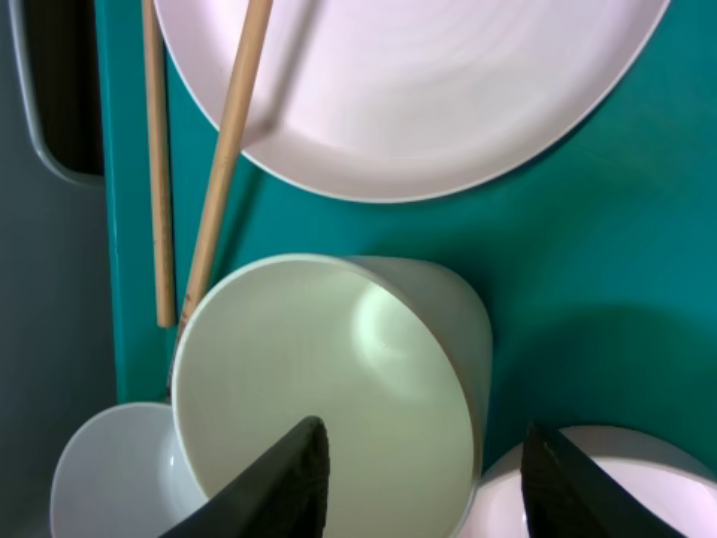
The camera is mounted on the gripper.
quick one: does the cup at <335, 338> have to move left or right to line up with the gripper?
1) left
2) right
2)
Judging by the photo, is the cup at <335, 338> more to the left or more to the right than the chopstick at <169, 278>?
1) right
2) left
1)
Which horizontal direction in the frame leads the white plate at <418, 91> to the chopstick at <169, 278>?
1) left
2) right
1)
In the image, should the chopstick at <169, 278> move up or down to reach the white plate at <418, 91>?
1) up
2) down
1)
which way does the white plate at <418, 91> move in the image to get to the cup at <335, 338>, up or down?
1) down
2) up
1)
